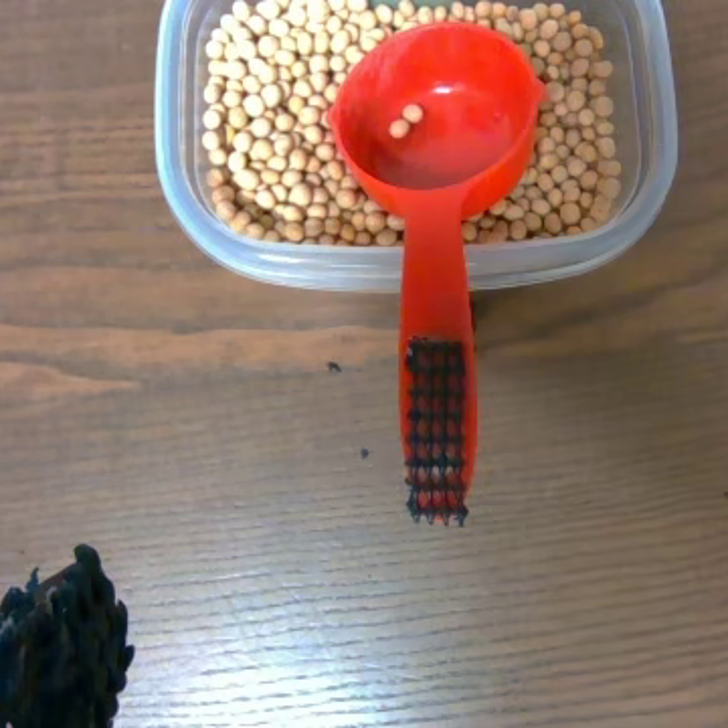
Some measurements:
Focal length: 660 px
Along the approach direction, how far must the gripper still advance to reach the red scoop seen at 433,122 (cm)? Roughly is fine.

17

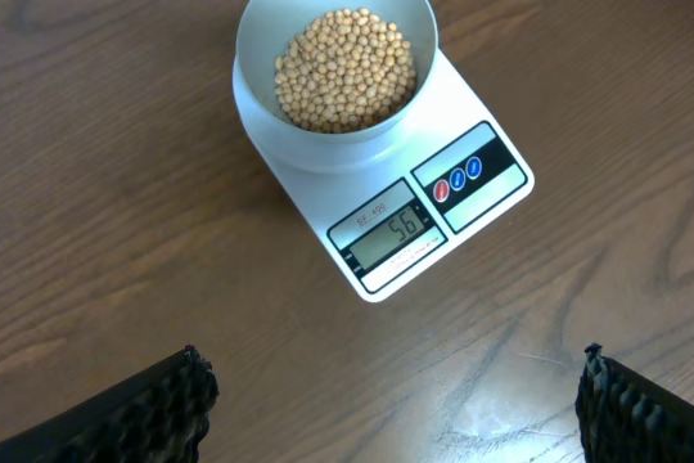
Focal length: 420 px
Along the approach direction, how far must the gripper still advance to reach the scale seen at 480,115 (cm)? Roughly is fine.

24

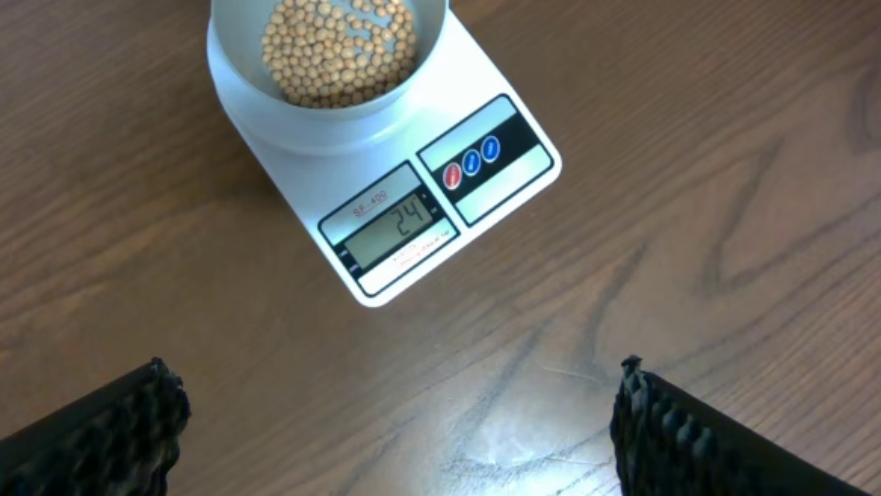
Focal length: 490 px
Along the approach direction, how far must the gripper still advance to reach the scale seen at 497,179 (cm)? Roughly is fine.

21

